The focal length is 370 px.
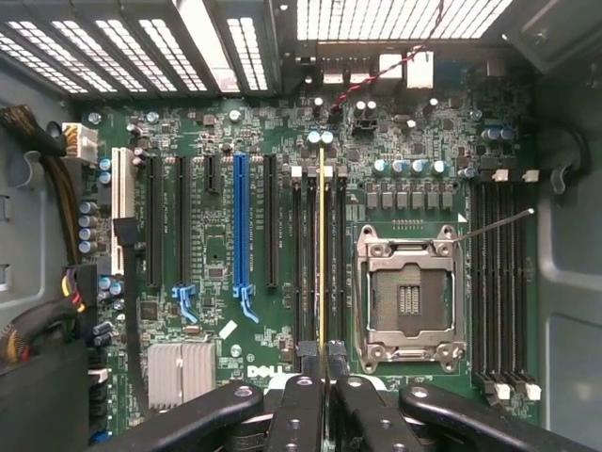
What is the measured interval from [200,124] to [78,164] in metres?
0.090

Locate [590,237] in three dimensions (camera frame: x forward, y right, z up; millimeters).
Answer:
(219, 174, -4)

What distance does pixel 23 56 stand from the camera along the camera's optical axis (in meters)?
0.198

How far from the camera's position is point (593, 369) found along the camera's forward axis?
21.4 centimetres

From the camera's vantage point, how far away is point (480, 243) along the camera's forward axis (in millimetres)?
255

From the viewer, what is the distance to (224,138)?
26.1cm

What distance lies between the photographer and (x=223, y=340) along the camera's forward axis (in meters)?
0.258

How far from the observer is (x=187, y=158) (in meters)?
0.253

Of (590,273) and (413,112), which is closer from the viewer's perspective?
(590,273)

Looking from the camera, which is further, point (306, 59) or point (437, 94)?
point (437, 94)

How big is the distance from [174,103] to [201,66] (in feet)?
0.187

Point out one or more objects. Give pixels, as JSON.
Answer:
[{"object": "edge-on thin green ram", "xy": [322, 245]}]

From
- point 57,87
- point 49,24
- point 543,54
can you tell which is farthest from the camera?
point 57,87

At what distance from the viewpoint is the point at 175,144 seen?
26.1 centimetres

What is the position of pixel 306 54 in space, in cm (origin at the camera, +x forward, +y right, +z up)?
(23.4, 0.4, 11.2)

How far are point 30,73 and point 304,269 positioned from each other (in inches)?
8.10

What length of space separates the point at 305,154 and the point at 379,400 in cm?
18.8

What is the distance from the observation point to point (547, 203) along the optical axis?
254 millimetres
